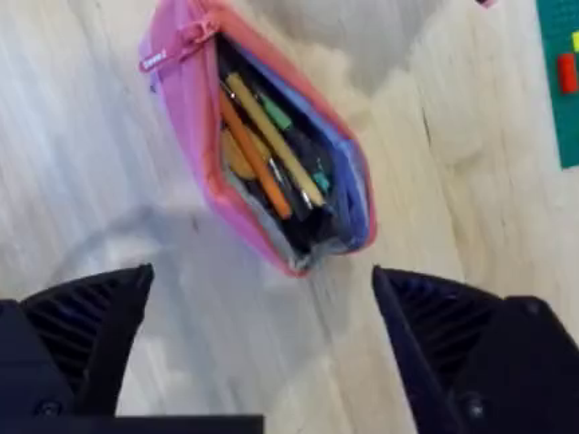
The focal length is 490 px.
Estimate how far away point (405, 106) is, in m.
0.410
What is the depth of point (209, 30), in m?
0.290
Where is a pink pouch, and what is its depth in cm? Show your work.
Location: (178, 46)
Opposite edges: (197, 181), (310, 85)
Apparent size = sqrt((310 - 197)^2 + (181 - 85)^2) = 148 px
Real size ≈ 9.4 cm
Depth = focal length * real size / apparent size = 490 * 9.4 / 148 = 31.1 cm
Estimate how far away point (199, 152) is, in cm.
31.4
